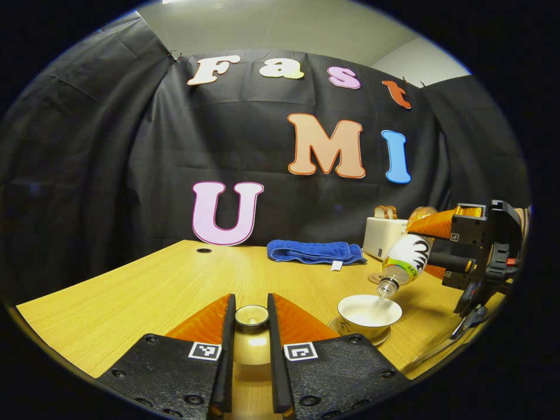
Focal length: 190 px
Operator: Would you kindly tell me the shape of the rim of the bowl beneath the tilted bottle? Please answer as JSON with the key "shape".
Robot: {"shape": "round"}
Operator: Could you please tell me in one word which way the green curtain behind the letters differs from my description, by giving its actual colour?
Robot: Black
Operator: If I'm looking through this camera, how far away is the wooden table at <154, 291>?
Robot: 242 millimeters.
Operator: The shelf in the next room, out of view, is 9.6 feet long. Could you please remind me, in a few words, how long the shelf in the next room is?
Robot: It's 9.6 feet long.
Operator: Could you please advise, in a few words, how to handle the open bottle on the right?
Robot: Grip firmly and tilt slowly.
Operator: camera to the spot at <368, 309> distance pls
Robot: 186 millimeters.
